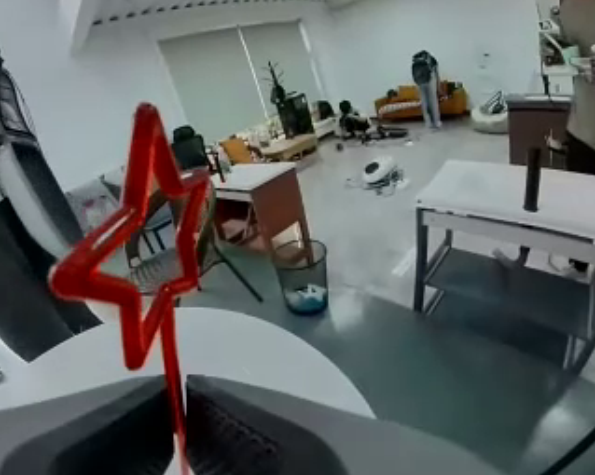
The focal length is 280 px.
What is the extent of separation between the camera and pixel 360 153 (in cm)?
444.8

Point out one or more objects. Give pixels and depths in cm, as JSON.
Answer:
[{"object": "star", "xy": [138, 261], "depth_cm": 121.2}]

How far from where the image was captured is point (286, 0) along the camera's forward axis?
4724 millimetres

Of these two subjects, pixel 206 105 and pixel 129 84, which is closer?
pixel 129 84

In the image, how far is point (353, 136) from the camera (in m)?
5.468

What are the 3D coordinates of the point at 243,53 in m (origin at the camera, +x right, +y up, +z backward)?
(-0.721, 3.195, -4.358)

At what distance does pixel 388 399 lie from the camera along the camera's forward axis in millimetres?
892

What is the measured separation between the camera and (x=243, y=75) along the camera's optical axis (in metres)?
4.432

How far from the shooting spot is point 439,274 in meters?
1.184

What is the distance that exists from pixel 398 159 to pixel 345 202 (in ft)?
4.551

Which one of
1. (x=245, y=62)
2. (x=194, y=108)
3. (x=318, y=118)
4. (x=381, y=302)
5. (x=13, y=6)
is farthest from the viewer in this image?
(x=318, y=118)

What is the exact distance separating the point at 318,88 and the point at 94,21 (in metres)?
4.458

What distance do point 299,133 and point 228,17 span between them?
2336mm

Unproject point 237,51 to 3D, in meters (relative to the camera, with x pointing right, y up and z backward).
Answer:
(-0.799, 3.185, -4.263)

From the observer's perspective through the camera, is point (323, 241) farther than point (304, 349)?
Yes

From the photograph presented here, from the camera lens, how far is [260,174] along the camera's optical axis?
5.806 ft

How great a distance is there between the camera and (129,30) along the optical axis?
9.376 ft

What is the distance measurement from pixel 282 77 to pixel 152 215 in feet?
15.842
